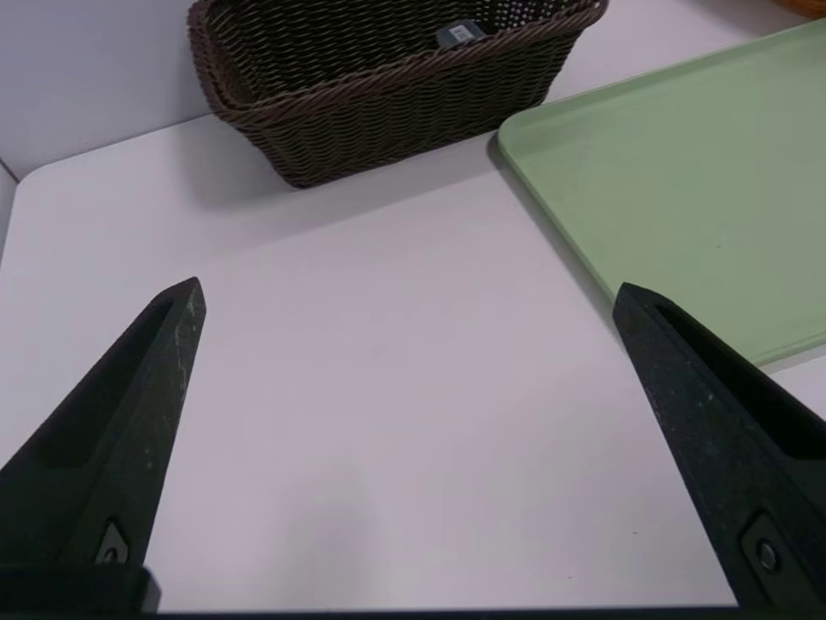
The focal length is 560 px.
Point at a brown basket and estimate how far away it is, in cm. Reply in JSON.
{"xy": [276, 44], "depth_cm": 49.7}
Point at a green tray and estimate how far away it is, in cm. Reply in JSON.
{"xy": [719, 173], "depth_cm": 39.5}
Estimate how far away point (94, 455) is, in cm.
7.5
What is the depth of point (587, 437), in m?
0.299
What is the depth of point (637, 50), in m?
0.507
